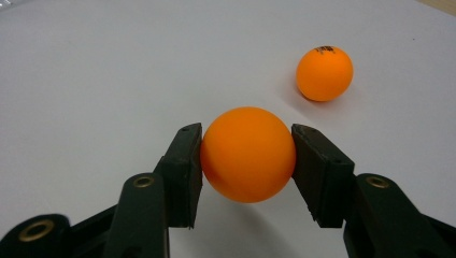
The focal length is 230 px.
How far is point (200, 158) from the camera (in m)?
0.08
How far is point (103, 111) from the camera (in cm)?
17.2
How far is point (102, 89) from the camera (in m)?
0.18
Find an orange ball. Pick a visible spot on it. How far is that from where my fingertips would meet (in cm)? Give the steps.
Where the fingertips would meet: at (246, 142), depth ≈ 11.2 cm
Orange ball: at (247, 154), depth ≈ 7.2 cm
Ahead = object depth - fingertip depth = 7.2 - 11.2 = -4.0 cm
Right of the fingertips ≈ -0.3 cm
Down from the fingertips ≈ 0.1 cm
Distance = √(ahead² + right² + down²) = √((-4.0)² + (-0.3)² + 0.1²) = 4.0 cm
